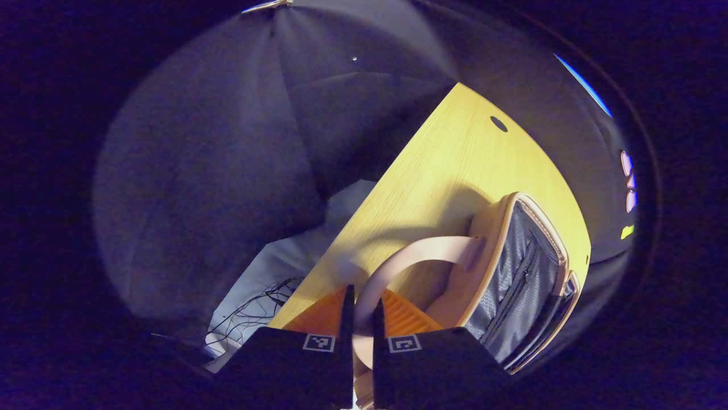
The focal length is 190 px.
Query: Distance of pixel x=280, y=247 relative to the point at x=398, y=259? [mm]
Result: 732mm
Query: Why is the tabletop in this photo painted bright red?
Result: It isn't red; the tabletop is a yellowish, light wood colour.
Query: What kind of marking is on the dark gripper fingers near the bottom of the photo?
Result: Each one has a square black-and-white marker that looks like a small coded tag.
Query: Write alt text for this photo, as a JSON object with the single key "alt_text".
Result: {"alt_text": "Fisheye view of a gripper reaching for the curved handle of a bag on a light wooden table, with dark fabric behind."}
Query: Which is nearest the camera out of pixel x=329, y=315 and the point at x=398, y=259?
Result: Pixel x=329, y=315
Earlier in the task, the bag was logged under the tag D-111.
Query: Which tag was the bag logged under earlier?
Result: The bag was logged under the tag D-111.
